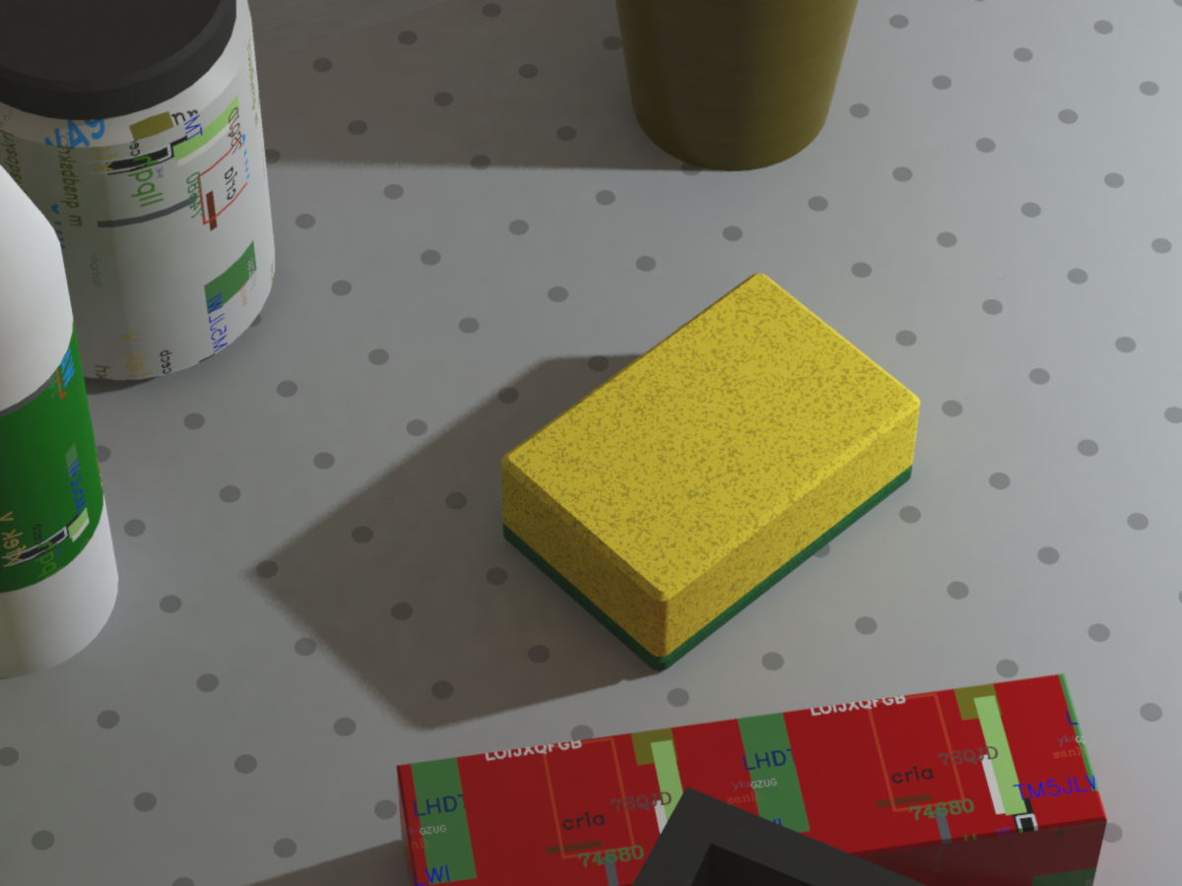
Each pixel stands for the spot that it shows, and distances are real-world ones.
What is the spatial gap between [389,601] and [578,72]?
8.22 inches

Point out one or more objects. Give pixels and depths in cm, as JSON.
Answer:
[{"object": "sponge", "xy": [708, 470], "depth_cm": 99.6}]

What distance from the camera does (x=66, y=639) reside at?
0.99 metres

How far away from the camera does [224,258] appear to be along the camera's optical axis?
1.03 meters

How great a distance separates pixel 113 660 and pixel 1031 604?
0.26 m

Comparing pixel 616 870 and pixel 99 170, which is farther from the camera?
pixel 99 170

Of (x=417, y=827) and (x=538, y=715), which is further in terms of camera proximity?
(x=538, y=715)

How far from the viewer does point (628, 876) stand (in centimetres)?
91.7

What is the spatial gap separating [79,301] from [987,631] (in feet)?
0.89

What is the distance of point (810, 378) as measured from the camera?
1016mm

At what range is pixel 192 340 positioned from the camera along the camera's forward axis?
3.441 ft

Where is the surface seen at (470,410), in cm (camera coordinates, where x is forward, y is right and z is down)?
(105.5, -3.5, -1.0)

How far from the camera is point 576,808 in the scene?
0.93 meters

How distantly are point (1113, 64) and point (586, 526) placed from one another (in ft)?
0.88

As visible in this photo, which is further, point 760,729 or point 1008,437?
point 1008,437

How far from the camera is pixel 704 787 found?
36.75 inches

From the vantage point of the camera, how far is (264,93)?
1.13 metres

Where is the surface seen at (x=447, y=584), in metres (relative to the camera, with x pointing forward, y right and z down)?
(1.018, -0.040, 0.040)
